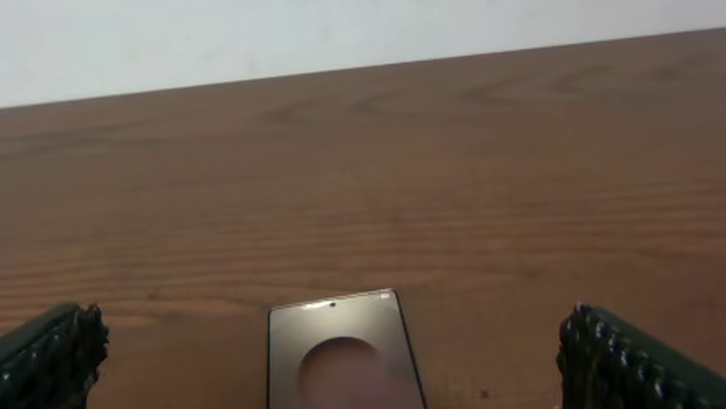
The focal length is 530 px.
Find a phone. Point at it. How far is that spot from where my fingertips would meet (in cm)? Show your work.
Where the fingertips would meet: pixel (327, 334), depth ~ 9.5 cm
Phone: pixel (345, 390), depth ~ 26.8 cm
Ahead = object depth - fingertip depth = 26.8 - 9.5 = 17.3 cm
Right of the fingertips ~ 0.7 cm
Down from the fingertips ~ 9.0 cm
Total distance = sqrt(ahead**2 + right**2 + down**2) = sqrt(17.3**2 + 0.7**2 + 9.0**2) = 19.5 cm
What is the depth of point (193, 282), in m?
0.346
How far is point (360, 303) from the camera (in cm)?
30.7
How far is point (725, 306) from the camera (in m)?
0.291
